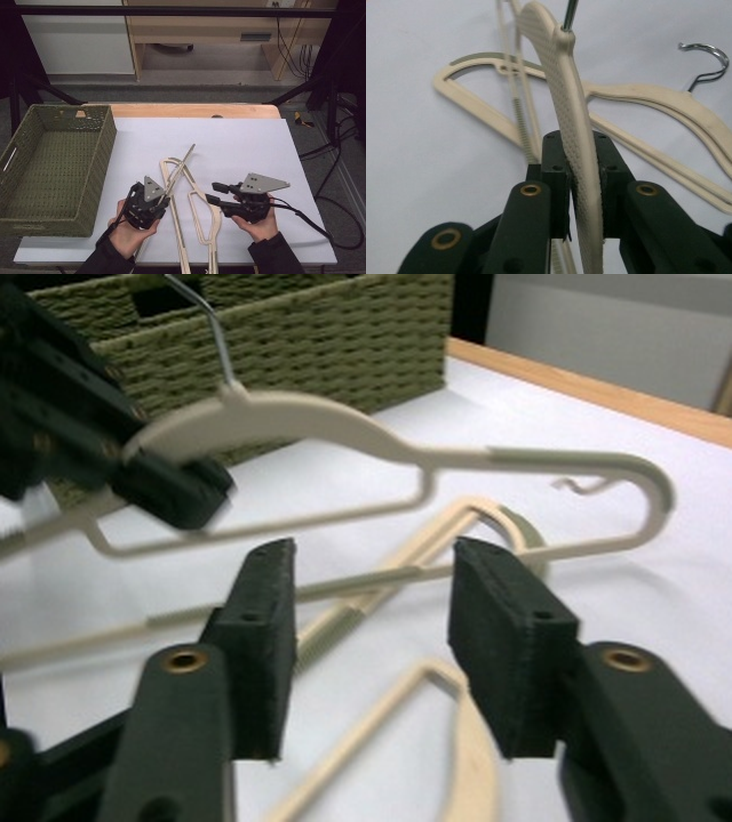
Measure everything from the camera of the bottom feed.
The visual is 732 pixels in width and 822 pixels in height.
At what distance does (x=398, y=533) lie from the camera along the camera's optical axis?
0.33 metres

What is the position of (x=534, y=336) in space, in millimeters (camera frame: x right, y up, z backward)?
(511, 647, -1548)

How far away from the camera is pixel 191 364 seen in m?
0.35

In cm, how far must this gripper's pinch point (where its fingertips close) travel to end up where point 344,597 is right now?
17.0

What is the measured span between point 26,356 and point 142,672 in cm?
16.5

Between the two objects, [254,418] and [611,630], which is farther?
[611,630]

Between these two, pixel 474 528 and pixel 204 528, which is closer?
pixel 204 528

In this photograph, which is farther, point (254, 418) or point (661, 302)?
point (661, 302)

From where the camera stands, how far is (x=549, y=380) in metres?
0.54

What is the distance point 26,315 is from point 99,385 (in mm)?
33

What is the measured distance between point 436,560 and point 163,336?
0.790ft

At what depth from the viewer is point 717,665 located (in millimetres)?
241

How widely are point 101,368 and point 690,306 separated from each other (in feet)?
4.83

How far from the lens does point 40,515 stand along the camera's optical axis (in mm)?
377

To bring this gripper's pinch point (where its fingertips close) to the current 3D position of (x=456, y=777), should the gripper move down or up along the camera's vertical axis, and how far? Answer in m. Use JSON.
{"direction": "down", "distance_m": 0.084}

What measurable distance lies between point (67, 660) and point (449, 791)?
0.21m

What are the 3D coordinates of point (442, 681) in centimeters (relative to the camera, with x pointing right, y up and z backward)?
(3.6, -6.4, -24.1)

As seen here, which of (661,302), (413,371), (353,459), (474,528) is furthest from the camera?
(661,302)

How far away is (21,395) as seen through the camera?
0.16 meters

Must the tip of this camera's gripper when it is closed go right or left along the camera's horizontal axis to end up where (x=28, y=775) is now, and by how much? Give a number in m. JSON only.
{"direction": "left", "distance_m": 0.040}

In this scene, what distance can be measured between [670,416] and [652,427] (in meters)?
0.07

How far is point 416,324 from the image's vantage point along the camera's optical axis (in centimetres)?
45.4

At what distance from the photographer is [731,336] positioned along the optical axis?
122.5 centimetres

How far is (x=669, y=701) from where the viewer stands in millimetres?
63

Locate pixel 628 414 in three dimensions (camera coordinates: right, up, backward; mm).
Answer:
(244, 125, -479)

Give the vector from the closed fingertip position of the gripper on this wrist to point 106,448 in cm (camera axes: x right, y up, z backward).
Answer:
(-9.6, 4.3, -6.2)

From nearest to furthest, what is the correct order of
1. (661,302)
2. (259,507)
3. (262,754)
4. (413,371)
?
(262,754)
(259,507)
(413,371)
(661,302)
